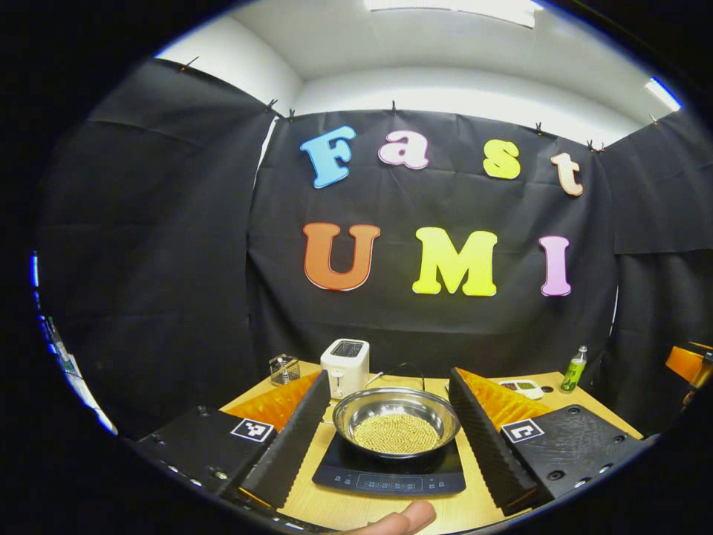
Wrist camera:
depth from camera for the surface at column 407, row 311
Answer: 90.6 cm
Am I right that the surface at column 544, row 415 is closer to the camera than the surface at column 258, row 336, or not? Yes or no?
Answer: yes
distance from camera to the surface at column 578, row 224?
Answer: 70.6 cm
Is the surface at column 529, row 339 less than 40 cm away from where the picture was taken? Yes or no?
Answer: no
Could you estimate how far the surface at column 379, row 127 is from the camera?
Answer: 95.3 cm
the depth at the surface at column 551, row 317?
Answer: 73.3 cm
Give me the direct distance from the surface at column 379, row 127 to the surface at column 529, row 339.
Answer: 129.5 cm
Distance, the surface at column 551, row 317 to the surface at column 544, row 415?
Answer: 101.9 cm
